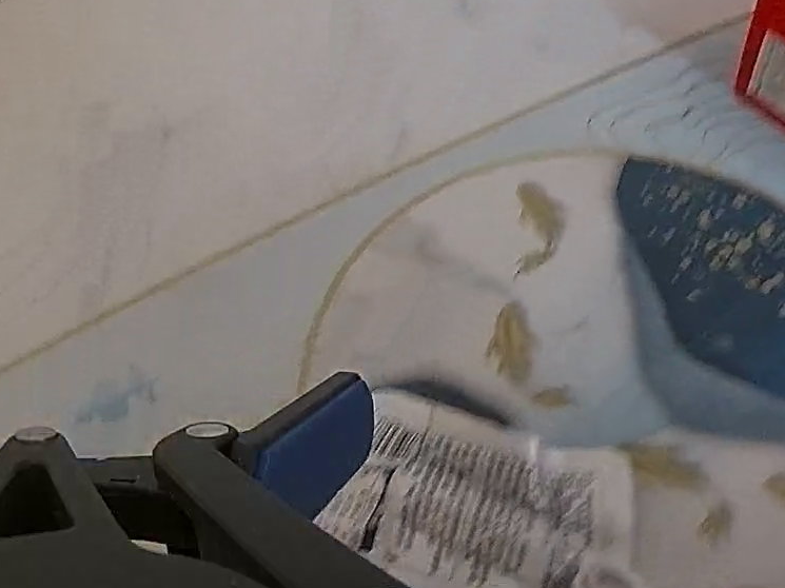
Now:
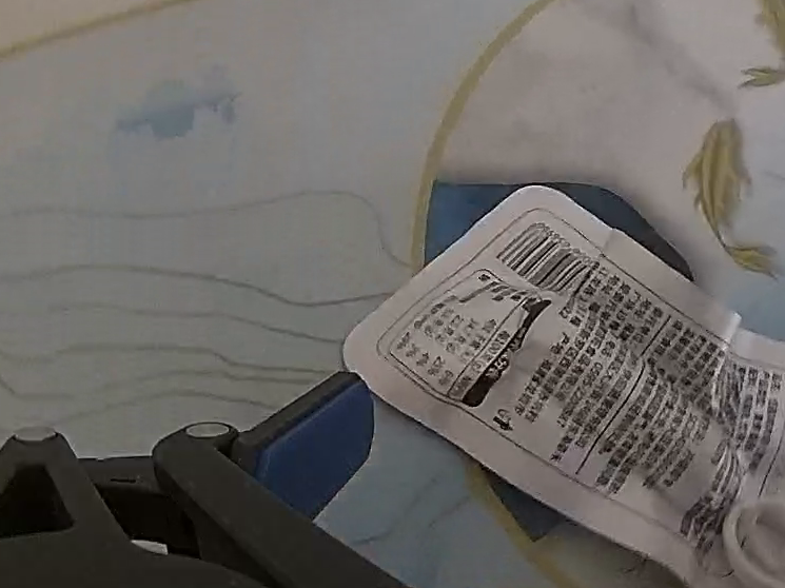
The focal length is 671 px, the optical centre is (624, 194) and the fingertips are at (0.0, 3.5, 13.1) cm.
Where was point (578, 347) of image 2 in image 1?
[423, 490]
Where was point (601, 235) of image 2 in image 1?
[425, 412]
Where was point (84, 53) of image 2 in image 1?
[37, 371]
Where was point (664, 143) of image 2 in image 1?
[466, 334]
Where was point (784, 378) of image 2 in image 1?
[596, 474]
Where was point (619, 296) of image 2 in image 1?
[446, 450]
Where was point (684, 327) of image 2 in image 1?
[498, 458]
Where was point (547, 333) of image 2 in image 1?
[400, 486]
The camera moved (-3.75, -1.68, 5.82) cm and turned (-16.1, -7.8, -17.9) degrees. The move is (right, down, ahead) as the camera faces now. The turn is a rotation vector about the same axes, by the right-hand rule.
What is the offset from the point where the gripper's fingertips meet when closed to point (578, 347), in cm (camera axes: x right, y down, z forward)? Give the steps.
Same point in image 1: (423, 490)
Lens distortion: too large to triangulate
Estimated depth ≈ 14.4 cm
Right of the camera = (x - centre x) × depth / focal length = (578 - 624) × 14.4 / 671 = -1.0 cm
Down from the camera = (y - centre y) × depth / focal length = (347 - 194) × 14.4 / 671 = 3.3 cm
From the fingertips = (right, down, depth) - fingertips = (-1.0, 3.3, 14.4) - (0.0, 3.5, 13.1) = (-1.0, -0.2, 1.3) cm
Between the fingers? maybe
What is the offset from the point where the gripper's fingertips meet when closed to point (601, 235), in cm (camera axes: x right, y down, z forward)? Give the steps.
Same point in image 1: (425, 412)
Lens distortion: too large to triangulate
Estimated depth ≈ 16.0 cm
Right of the camera = (x - centre x) × depth / focal length = (601 - 624) × 16.0 / 671 = -0.5 cm
Down from the camera = (y - centre y) × depth / focal length = (235 - 194) × 16.0 / 671 = 1.0 cm
From the fingertips = (right, down, depth) - fingertips = (-0.5, 1.0, 16.0) - (0.0, 3.5, 13.1) = (-0.5, -2.5, 2.9) cm
Between the fingers? no
